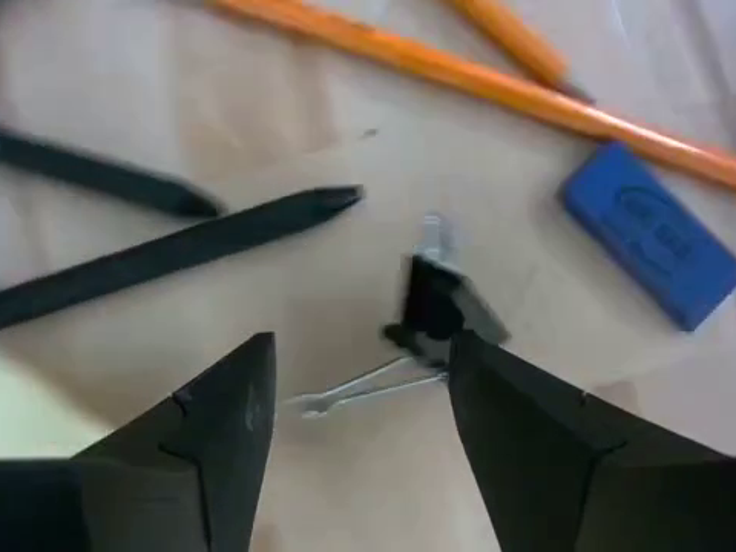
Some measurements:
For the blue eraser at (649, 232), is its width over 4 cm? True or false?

false

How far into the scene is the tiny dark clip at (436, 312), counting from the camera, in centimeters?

12.9 cm

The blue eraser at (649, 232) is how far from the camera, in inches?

5.1 in

